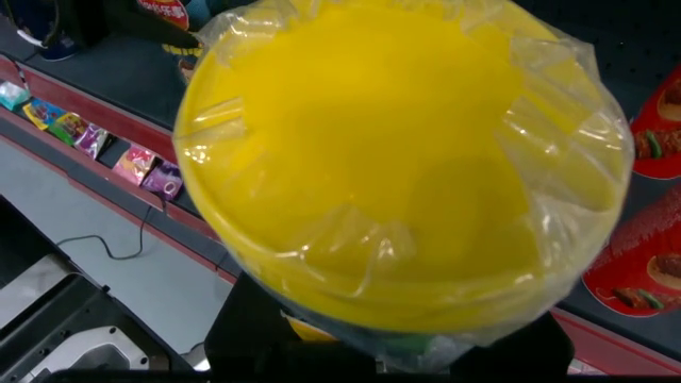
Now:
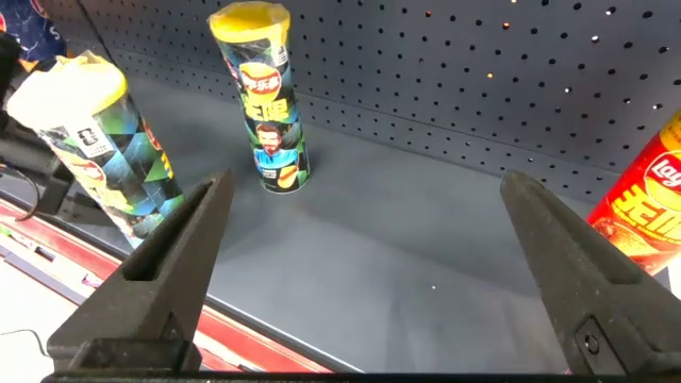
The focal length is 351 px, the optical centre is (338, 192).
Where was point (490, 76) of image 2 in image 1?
out of view
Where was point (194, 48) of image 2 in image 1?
out of view
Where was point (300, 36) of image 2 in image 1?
out of view
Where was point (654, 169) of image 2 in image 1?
out of view
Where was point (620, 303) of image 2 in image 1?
on the gripper
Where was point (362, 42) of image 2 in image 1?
out of view
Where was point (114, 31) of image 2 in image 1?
out of view
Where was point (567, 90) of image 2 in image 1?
out of view
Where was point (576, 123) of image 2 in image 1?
out of view
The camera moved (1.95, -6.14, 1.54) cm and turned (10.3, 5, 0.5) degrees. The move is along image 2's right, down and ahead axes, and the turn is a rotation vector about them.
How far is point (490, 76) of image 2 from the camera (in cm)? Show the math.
Match in image 1: out of view, so can't triangulate
Depth by eye ≈ 37.1 cm
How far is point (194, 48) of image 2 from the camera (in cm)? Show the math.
Match in image 1: out of view, so can't triangulate
Depth by eye ≈ 54.1 cm
